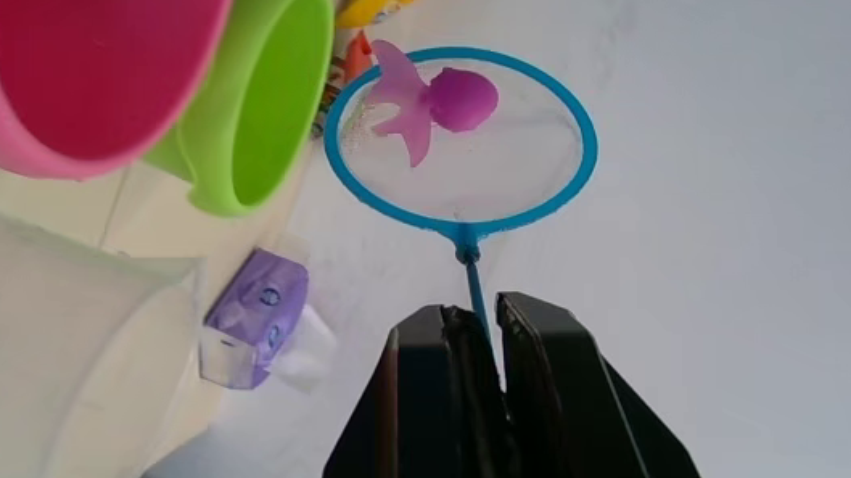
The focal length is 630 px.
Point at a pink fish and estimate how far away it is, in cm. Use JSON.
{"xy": [439, 103], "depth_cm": 17.6}
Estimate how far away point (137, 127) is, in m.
0.170
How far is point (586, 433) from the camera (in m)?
0.062
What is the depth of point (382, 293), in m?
0.694
